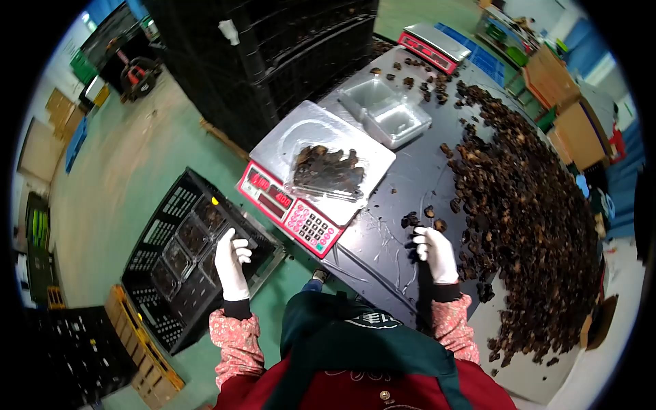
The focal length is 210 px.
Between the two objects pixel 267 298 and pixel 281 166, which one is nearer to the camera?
pixel 281 166

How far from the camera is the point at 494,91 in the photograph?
2.193ft

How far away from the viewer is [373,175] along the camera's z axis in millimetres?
454

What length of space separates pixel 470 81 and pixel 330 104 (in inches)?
27.86

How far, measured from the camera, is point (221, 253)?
1.254 ft

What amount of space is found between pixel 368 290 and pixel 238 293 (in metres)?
0.322

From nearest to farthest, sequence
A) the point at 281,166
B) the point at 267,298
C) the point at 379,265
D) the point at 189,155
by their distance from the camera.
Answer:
1. the point at 281,166
2. the point at 379,265
3. the point at 267,298
4. the point at 189,155

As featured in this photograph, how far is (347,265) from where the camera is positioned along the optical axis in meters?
0.523

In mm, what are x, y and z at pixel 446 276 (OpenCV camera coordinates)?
(244, 134, 384)

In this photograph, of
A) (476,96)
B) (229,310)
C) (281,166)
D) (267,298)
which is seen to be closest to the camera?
(229,310)

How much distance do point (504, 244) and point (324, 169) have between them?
0.606 meters

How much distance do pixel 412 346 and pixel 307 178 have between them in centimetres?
35.5

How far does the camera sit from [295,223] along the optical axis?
50.1 cm

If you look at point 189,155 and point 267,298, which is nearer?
point 267,298

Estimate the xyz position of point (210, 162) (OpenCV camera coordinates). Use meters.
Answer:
(-0.970, -0.416, 1.441)

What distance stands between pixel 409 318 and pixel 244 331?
420mm

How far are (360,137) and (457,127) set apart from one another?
1.436 ft

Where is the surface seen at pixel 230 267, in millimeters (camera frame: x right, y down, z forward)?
(-197, 104, 362)

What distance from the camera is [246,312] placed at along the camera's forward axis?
363 mm

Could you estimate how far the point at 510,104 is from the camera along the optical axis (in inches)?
25.00

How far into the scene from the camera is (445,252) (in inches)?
15.96

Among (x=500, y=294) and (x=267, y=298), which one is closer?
(x=500, y=294)

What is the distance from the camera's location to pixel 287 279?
1227 mm
